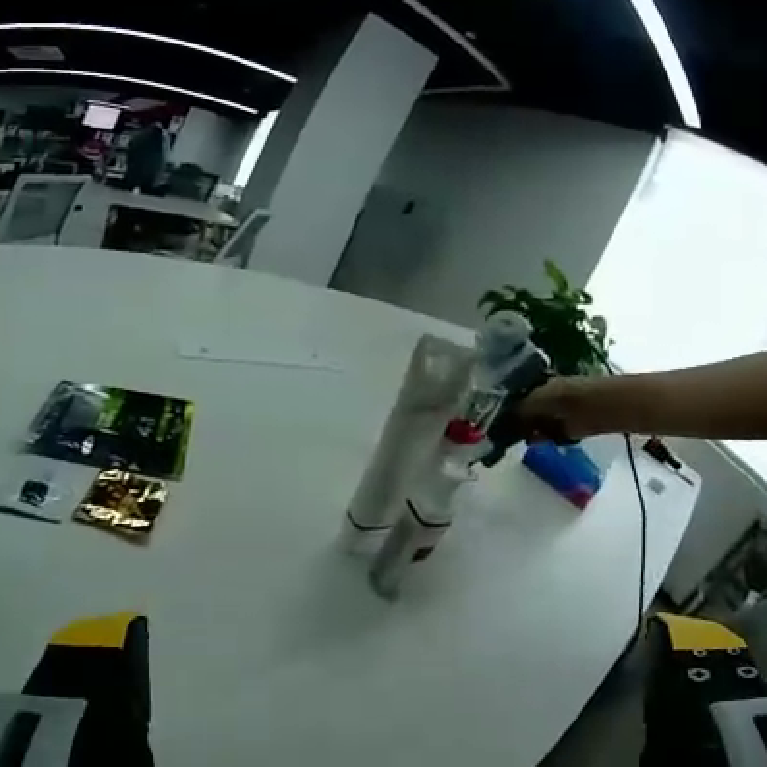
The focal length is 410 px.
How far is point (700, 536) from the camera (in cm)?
184.0
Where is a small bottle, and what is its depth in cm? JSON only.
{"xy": [424, 520], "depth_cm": 26.8}
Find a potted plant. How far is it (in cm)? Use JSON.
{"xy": [574, 340], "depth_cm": 96.9}
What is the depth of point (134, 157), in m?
2.73
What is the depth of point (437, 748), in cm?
20.4
